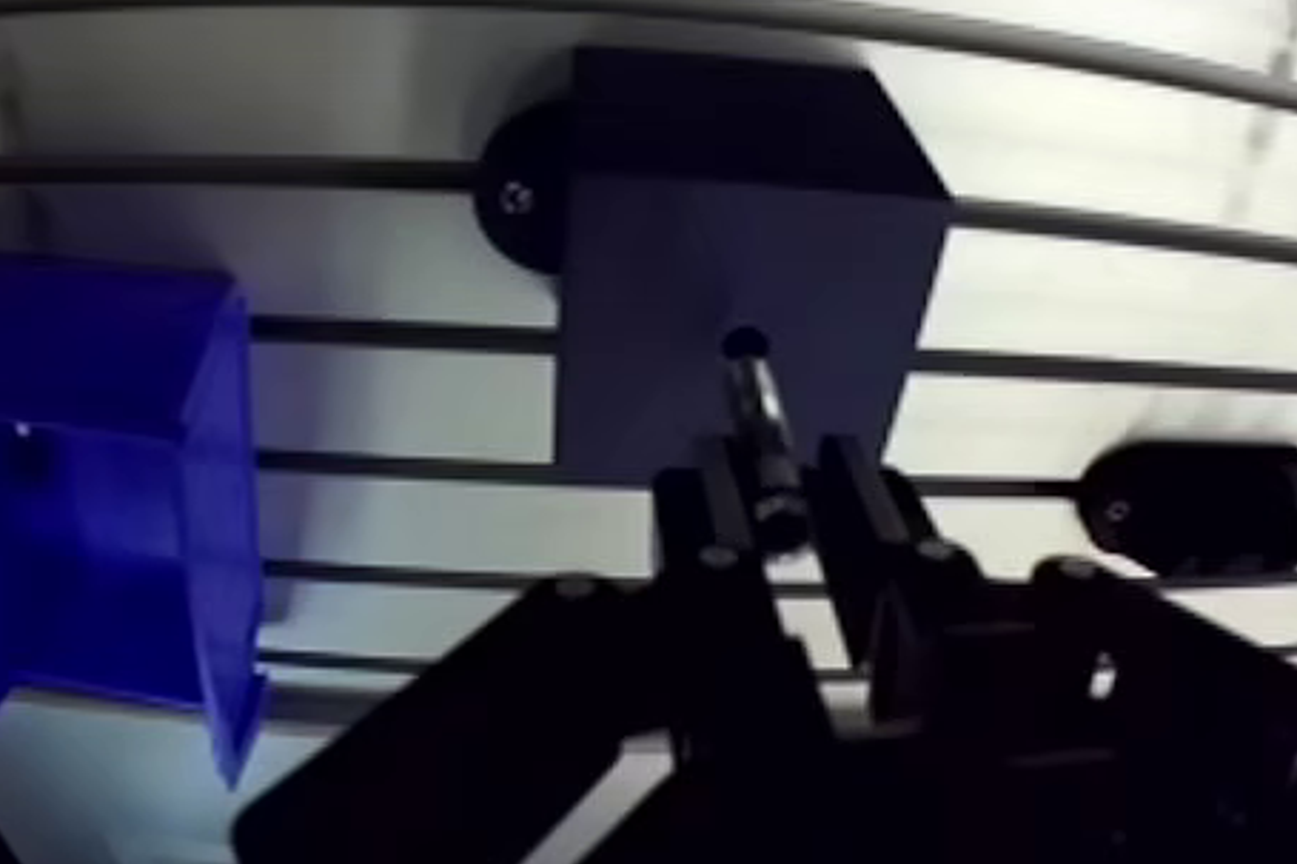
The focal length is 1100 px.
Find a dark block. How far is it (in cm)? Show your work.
Position in the image: (759, 201)
Edges: (566, 264), (930, 284)
Size in the image = √((930 - 566)² + (284 - 264)²) = 365 px
Physical size ≈ 7.3 cm
Depth = focal length · physical size / size in the image = 1100 · 7.3 / 365 = 22.0 cm
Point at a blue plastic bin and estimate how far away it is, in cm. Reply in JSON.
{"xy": [35, 423], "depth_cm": 22.6}
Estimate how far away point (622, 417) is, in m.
0.231
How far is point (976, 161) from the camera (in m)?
0.272
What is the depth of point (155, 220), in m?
0.281
